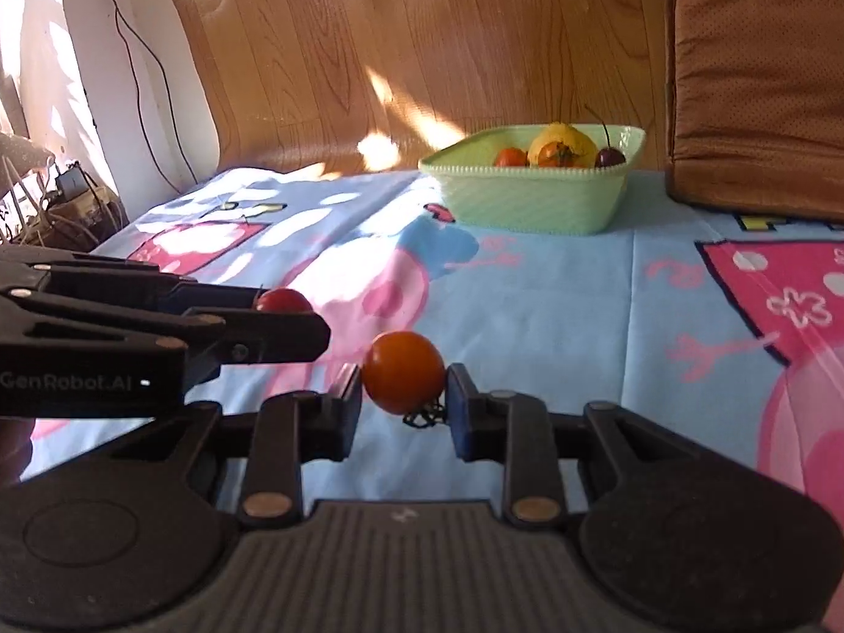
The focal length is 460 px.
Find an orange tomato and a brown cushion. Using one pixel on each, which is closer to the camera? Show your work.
Orange tomato: at (403, 372), depth ≈ 13.4 cm
Brown cushion: at (759, 66), depth ≈ 31.2 cm
Comparison: 13.4 < 31.2
Closer to the camera: orange tomato
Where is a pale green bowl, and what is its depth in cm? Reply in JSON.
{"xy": [580, 201], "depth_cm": 29.1}
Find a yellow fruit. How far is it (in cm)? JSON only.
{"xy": [583, 149], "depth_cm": 34.8}
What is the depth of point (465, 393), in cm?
10.5
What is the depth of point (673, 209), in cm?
31.6
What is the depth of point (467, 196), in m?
0.341
